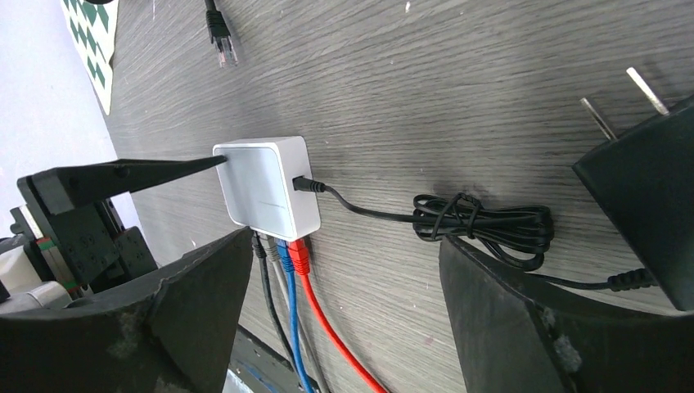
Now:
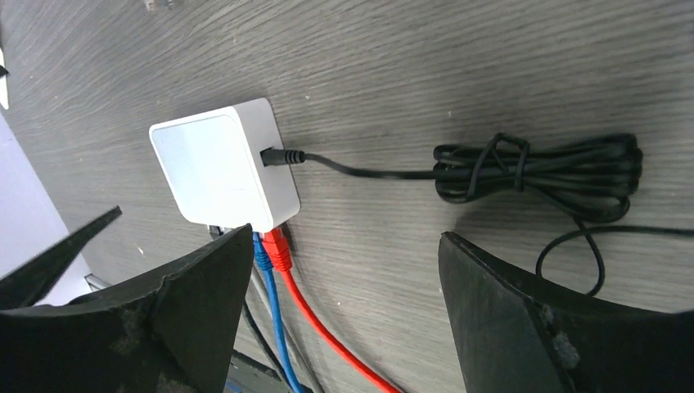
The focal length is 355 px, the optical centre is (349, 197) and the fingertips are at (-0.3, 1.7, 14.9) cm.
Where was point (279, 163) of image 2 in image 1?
[305, 190]
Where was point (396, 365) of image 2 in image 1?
[382, 366]
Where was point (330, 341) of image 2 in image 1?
[334, 339]
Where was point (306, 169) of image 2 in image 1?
[323, 195]
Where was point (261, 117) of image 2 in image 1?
[296, 151]
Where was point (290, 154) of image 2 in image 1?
[314, 184]
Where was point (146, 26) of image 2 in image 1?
[218, 71]
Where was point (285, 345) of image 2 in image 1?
[298, 339]
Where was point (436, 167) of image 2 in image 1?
[414, 213]
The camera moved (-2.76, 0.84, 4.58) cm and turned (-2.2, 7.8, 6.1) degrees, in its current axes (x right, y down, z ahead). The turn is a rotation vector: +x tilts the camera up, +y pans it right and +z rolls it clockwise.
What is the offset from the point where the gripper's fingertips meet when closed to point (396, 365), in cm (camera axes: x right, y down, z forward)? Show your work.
Match in image 1: (382, 366)
Lens distortion: small
Corrected for the turn = (382, 366) rotated by (2.2, -7.8, -6.1) degrees = (350, 347)
Shift in x = 350 - 396 = -46 px
Pixels from centre = 350 - 349 = 1 px
Depth = (focal length × move right - pixels from centre × move ahead) / shift = (355 × (-2.76) - 1 × 4.58) / (-46) = (-979.8 - 4.58) / (-46) = -984.38 / (-46) = 21.4 cm
Right of the camera = (x - centre x) × depth / focal length = (396 - 349) × 21.4 / 355 = 2.8 cm
Down from the camera = (y - centre y) × depth / focal length = (365 - 197) × 21.4 / 355 = 10.1 cm
From the fingertips = (right, down, depth) - fingertips = (2.8, 10.1, 21.4) - (-0.3, 1.7, 14.9) = (3.1, 8.4, 6.5) cm
Between the fingers? no
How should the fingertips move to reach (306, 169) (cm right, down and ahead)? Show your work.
Match in image 1: (323, 195)
Lens distortion: small
Corrected for the turn = (323, 195) rotated by (2.2, -7.8, -6.1) degrees = (273, 187)
Shift in x = 273 - 306 = -33 px
Pixels from centre = 273 - 349 = -76 px
Depth = (focal length × move right - pixels from centre × move ahead) / shift = (355 × (-2.76) - (-76) × 4.58) / (-33) = (-979.8 - (-348.08)) / (-33) = -631.72 / (-33) = 19.1 cm
Right of the camera = (x - centre x) × depth / focal length = (306 - 349) × 19.1 / 355 = -2.3 cm
Down from the camera = (y - centre y) × depth / focal length = (169 - 197) × 19.1 / 355 = -1.5 cm
From the fingertips = (right, down, depth) - fingertips = (-2.3, -1.5, 19.1) - (-0.3, 1.7, 14.9) = (-2.0, -3.2, 4.2) cm
Between the fingers? no
